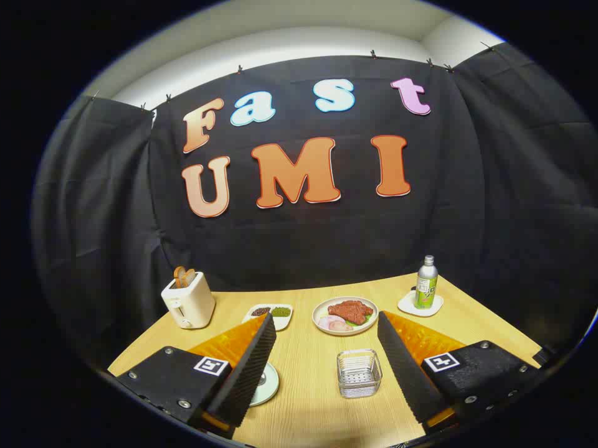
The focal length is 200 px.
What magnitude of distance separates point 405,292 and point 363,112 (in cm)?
85.5

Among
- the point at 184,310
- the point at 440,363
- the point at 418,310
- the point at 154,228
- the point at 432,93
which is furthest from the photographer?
the point at 154,228

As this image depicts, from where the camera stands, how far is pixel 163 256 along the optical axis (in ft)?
3.13

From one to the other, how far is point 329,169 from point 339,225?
271 millimetres

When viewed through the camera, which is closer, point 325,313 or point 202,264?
point 325,313

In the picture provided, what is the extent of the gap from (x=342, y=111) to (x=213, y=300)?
104.3 cm

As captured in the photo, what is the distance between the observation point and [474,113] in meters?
0.56

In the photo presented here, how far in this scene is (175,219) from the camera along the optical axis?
953 mm

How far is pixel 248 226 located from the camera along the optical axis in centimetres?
89.9

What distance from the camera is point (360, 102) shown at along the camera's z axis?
724 millimetres

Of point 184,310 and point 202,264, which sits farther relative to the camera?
point 202,264

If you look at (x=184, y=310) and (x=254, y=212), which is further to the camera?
(x=254, y=212)

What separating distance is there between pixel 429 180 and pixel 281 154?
0.65m

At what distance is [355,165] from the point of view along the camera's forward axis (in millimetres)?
785

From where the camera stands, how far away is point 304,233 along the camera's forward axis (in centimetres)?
86.7

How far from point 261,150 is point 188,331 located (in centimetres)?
85.7

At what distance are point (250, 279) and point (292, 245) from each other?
0.980 ft

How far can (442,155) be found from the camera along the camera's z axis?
70.3 centimetres

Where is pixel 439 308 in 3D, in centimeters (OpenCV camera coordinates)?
(40.3, 28.4, 44.3)

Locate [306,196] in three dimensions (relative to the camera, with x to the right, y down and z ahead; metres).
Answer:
(0.030, -0.129, 0.837)

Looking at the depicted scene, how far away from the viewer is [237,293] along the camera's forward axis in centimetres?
81.7

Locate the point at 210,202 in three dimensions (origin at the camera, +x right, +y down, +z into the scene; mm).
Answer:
(-426, -119, 908)

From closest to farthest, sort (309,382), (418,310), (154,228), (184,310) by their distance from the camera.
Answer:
(309,382), (418,310), (184,310), (154,228)
